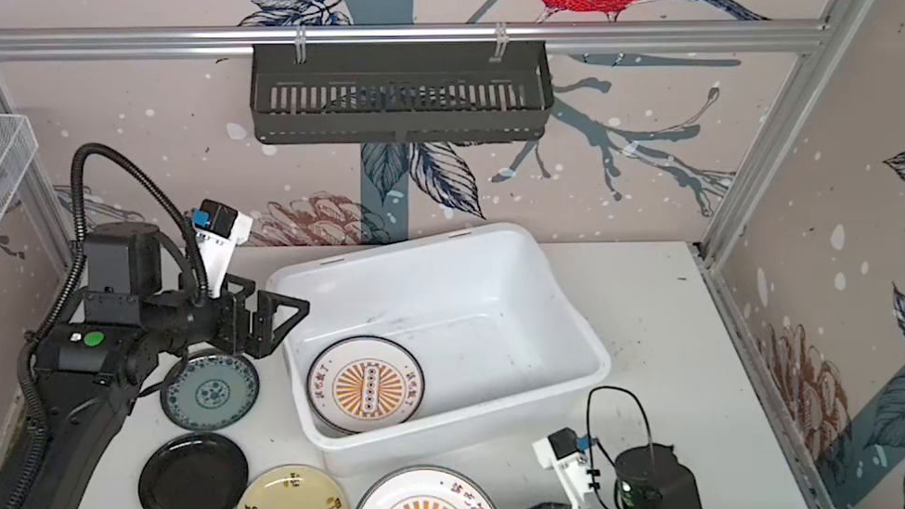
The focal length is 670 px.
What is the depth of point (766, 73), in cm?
101.3
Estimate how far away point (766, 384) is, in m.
1.11
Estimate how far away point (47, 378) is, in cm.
52.8
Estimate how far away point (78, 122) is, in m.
1.07
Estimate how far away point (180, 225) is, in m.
0.66
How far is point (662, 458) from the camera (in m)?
0.65
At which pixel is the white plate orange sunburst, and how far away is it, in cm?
(350, 416), 100.3 cm
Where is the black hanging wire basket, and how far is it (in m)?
(497, 92), 0.954 m
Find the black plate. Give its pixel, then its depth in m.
(185, 481), 0.928 m
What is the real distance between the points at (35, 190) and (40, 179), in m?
0.02
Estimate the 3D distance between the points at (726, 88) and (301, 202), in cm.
70.0
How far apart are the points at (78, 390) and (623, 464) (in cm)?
49.9
